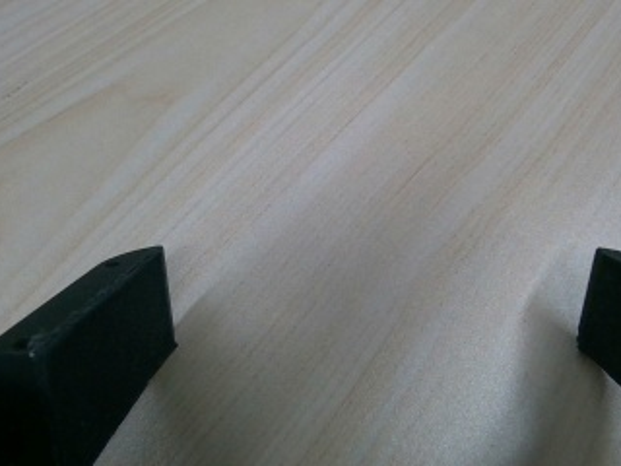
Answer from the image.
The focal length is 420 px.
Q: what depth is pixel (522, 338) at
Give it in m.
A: 0.095 m
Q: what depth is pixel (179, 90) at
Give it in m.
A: 0.136 m
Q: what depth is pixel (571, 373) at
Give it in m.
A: 0.091 m
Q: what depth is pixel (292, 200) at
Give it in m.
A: 0.115 m
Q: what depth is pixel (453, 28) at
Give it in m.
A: 0.143 m
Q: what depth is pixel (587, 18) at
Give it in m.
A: 0.142 m
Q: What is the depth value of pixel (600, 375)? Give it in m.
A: 0.090 m
